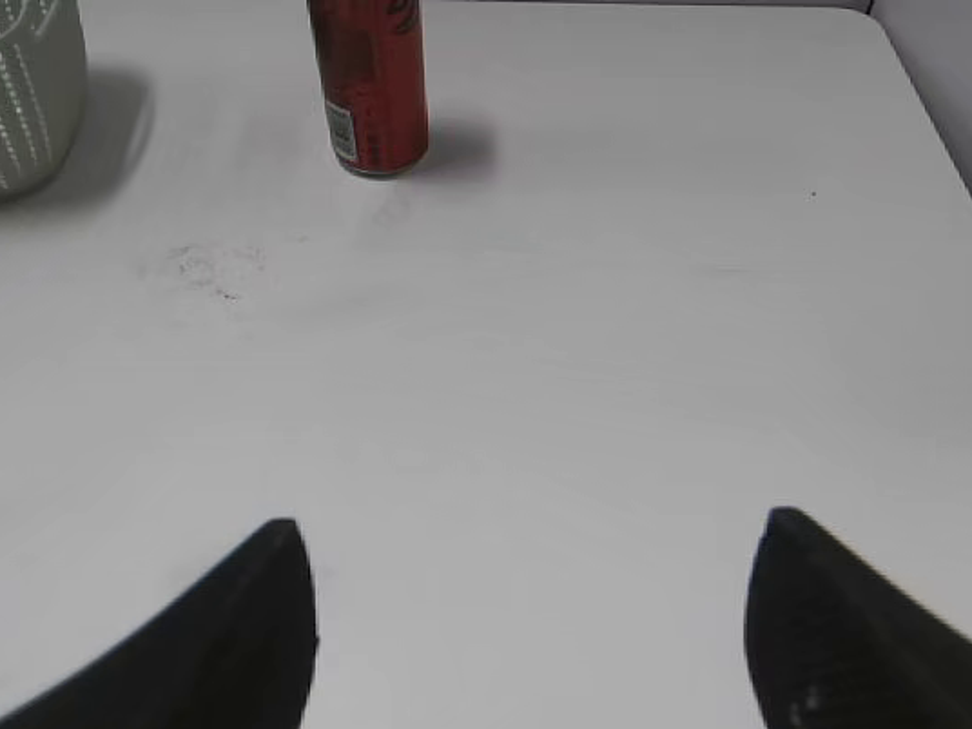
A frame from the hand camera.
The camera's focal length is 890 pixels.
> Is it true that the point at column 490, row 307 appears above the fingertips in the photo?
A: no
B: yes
B
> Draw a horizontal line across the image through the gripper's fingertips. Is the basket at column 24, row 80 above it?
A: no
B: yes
B
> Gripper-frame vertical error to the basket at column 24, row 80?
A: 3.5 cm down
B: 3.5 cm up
B
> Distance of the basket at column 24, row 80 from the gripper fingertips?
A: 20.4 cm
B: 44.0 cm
B
